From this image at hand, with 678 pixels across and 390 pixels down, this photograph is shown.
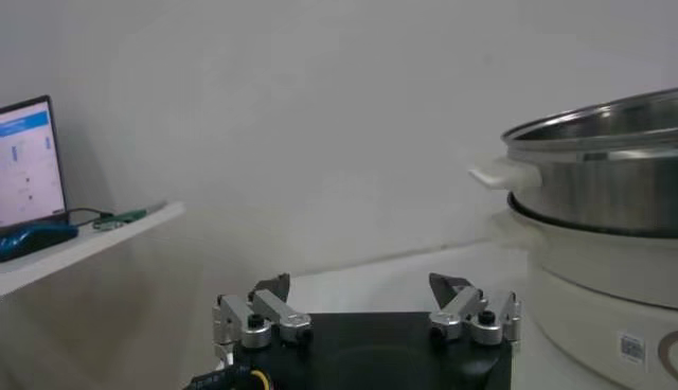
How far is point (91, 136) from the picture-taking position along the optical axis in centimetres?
70.9

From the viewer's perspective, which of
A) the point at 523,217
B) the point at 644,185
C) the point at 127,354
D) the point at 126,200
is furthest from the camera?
the point at 127,354

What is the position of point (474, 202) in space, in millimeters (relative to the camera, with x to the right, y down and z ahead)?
(246, 9, 650)

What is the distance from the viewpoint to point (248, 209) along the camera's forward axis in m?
0.704

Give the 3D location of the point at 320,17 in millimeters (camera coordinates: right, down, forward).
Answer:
(-39, -319, 613)

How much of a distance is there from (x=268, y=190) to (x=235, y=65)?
0.794 ft

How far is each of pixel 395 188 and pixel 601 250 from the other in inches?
16.17

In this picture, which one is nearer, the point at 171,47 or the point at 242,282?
the point at 171,47

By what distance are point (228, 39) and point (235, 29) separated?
0.023m

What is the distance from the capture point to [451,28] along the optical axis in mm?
591

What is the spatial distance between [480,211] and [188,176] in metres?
0.579

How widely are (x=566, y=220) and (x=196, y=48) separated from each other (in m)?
0.658

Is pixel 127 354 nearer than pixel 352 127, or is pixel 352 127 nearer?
pixel 352 127

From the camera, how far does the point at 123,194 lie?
0.728 m

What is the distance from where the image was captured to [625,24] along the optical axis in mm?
561

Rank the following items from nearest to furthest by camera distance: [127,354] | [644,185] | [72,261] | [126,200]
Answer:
[644,185] < [72,261] < [126,200] < [127,354]

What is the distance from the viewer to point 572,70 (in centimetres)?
58.4

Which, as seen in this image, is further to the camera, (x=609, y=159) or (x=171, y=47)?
(x=171, y=47)

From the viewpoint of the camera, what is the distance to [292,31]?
62.3 centimetres

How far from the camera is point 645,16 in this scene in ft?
1.821

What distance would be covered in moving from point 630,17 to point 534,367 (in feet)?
1.894

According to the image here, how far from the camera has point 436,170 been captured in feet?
2.119

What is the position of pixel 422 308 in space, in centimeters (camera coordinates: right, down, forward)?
(11.3, 15.7, 49.4)
